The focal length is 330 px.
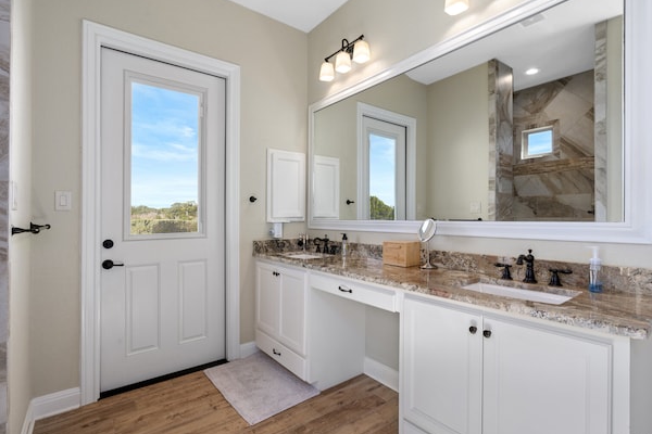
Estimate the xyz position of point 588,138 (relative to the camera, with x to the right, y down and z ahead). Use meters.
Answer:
(1.11, -0.33, 1.42)

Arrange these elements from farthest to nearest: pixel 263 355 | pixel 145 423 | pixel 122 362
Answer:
pixel 263 355 → pixel 122 362 → pixel 145 423

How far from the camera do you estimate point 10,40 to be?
1071 millimetres

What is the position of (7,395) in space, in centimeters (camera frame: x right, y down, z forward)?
(-105, 59, 107)

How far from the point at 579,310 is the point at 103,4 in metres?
2.97

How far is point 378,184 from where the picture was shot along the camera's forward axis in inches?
95.6

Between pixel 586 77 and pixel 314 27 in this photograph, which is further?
pixel 314 27

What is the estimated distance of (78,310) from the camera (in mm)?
2004

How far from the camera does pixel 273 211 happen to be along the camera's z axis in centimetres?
284

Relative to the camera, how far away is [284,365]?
2330 millimetres

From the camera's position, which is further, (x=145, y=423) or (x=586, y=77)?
(x=145, y=423)

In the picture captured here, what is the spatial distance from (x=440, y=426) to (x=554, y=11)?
6.23 feet

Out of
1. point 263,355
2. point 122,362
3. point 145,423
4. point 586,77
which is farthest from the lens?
point 263,355

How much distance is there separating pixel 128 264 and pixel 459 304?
210 centimetres

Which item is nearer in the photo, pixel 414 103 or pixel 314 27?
pixel 414 103

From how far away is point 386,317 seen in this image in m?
2.28

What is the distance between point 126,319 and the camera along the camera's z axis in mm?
2228

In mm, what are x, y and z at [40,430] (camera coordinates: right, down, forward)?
(-1547, 1158, 1761)

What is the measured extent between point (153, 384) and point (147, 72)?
2179 millimetres

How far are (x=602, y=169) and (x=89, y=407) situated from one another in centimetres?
296

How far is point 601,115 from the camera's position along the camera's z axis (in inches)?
54.6

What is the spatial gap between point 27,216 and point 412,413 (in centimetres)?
220

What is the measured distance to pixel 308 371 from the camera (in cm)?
211
